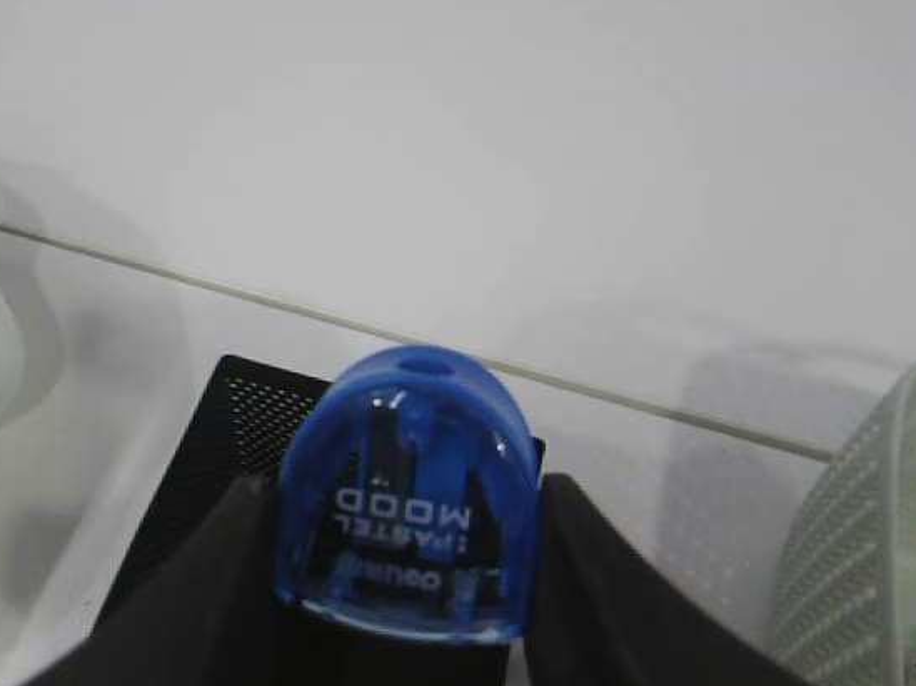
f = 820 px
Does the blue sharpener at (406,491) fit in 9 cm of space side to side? Yes
